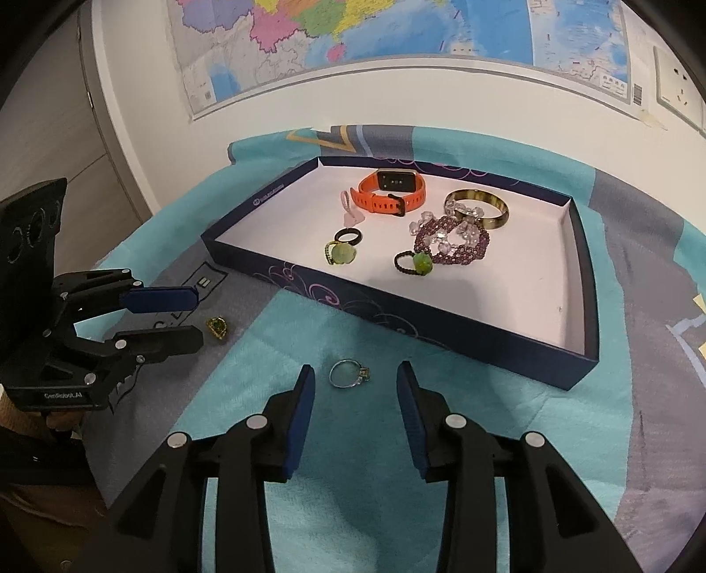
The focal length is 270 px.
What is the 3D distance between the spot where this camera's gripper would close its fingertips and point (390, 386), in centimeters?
1.8

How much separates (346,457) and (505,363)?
0.091m

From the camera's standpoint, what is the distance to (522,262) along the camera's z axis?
17.3cm

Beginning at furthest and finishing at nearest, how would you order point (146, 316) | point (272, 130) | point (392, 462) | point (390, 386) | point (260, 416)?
1. point (272, 130)
2. point (146, 316)
3. point (390, 386)
4. point (392, 462)
5. point (260, 416)

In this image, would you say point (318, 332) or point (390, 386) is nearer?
point (390, 386)

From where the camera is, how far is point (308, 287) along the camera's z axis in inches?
6.64

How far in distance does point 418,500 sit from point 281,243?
21.6 centimetres

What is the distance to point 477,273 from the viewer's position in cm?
17.2

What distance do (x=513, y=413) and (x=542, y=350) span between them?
3.5 cm

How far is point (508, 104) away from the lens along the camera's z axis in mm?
224

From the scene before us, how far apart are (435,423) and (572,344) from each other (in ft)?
0.361

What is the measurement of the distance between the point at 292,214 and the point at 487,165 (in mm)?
251

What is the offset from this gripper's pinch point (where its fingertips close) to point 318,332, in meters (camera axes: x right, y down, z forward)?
(-0.023, -0.020, 0.034)

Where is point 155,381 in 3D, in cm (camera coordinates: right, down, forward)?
(-14.4, 5.6, 15.2)

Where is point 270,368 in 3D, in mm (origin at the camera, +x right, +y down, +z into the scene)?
(-49, 37, 151)

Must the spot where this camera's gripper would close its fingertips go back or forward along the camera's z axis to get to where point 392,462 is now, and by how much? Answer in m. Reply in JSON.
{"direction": "back", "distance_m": 0.023}

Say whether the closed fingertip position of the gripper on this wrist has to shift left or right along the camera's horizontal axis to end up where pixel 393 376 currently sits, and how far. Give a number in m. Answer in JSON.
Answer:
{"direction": "right", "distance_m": 0.019}

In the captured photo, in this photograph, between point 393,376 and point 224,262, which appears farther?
point 224,262

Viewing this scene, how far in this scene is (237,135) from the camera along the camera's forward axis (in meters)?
0.495

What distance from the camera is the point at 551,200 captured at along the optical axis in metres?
0.193

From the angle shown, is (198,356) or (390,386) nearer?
(390,386)

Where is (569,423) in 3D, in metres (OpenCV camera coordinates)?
(0.110, 0.061, 0.096)

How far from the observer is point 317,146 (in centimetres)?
40.7

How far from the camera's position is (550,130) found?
215 millimetres

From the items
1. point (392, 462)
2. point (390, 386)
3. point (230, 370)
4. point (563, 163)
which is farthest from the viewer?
point (563, 163)

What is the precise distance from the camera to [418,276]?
0.586 feet

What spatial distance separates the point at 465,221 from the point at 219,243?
19.8cm
